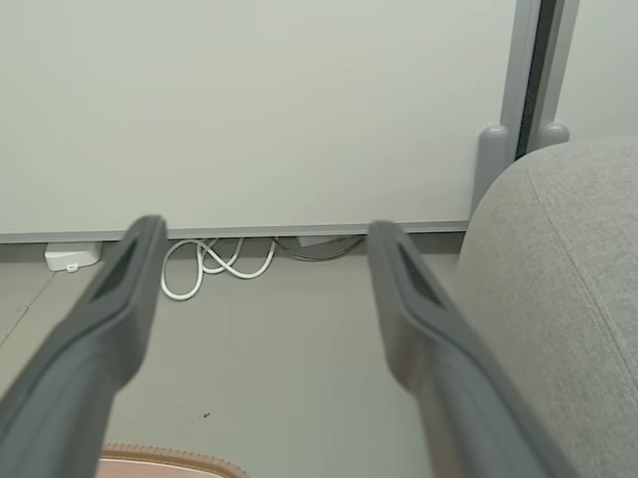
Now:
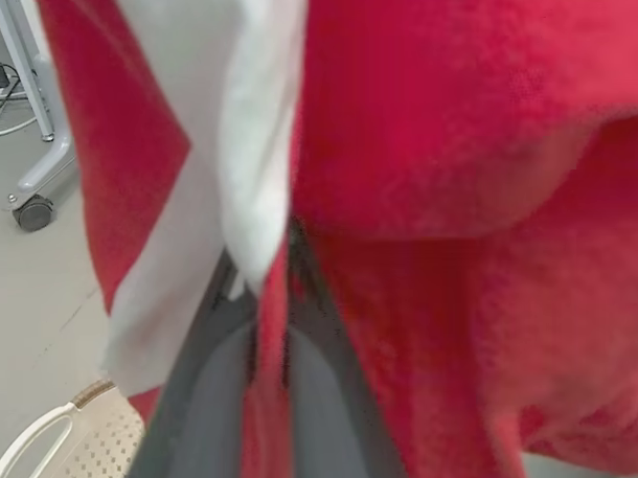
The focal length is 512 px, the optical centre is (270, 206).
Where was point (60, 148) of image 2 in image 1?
out of view
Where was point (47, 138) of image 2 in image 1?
out of view
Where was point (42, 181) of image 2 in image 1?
out of view
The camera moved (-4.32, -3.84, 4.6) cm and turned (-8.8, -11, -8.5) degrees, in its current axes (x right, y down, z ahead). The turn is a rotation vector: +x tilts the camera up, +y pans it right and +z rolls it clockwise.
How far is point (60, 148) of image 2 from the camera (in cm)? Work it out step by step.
Match in image 1: out of view, so can't triangulate
Estimated depth: about 93.3 cm
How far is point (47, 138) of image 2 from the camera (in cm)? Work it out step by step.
Match in image 1: out of view, so can't triangulate
Estimated depth: about 111.5 cm
